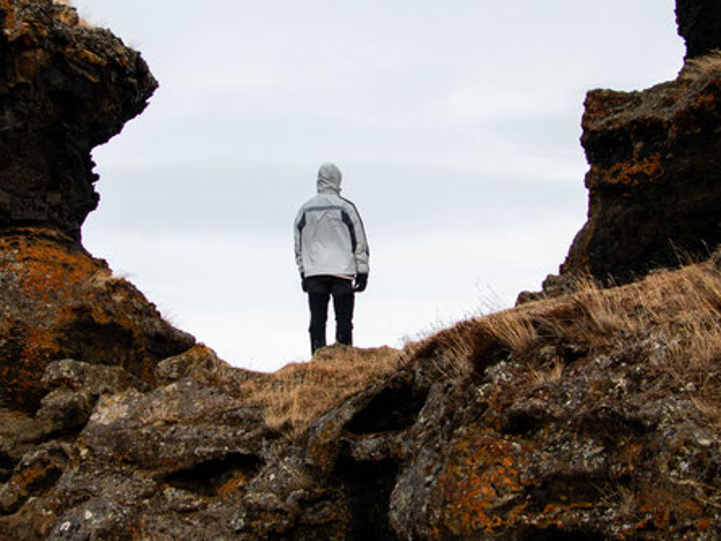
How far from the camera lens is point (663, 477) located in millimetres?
5270

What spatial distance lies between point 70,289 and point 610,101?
8.24m

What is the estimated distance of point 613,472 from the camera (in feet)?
18.6

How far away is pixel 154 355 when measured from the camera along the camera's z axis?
1374 cm

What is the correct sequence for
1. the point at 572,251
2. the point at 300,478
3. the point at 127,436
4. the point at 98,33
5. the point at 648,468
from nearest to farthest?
the point at 648,468 < the point at 300,478 < the point at 127,436 < the point at 572,251 < the point at 98,33

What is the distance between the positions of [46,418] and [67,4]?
844 cm

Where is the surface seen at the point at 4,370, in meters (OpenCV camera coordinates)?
(-4.97, 1.37, 12.20)

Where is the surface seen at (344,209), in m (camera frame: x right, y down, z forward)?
(-0.25, -0.94, 13.26)

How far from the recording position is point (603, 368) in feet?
20.8

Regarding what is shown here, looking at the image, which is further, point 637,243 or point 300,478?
point 637,243

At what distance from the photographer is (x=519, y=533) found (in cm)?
596

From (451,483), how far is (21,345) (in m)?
8.08

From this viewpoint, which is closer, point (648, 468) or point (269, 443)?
point (648, 468)

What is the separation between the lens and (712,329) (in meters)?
6.08

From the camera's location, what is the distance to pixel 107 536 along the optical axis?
28.3 feet

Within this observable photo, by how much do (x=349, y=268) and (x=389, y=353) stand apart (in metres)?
2.17

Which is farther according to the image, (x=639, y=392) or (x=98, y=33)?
(x=98, y=33)

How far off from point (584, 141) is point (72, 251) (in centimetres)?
836

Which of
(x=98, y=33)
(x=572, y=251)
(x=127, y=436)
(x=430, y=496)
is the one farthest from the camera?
(x=98, y=33)

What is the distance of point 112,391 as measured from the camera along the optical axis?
1211 centimetres

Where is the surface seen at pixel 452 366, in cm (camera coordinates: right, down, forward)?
(80, 83, 776)

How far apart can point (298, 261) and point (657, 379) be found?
780cm

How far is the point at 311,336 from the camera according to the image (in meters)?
13.2
